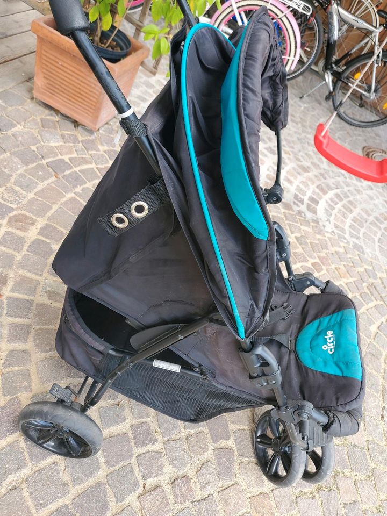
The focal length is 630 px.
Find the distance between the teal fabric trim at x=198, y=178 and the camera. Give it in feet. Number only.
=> 4
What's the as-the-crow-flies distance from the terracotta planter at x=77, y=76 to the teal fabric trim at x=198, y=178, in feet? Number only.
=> 4
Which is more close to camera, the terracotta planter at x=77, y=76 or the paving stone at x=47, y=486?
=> paving stone
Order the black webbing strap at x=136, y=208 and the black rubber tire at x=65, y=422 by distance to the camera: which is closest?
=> black webbing strap
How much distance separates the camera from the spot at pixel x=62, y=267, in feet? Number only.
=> 4
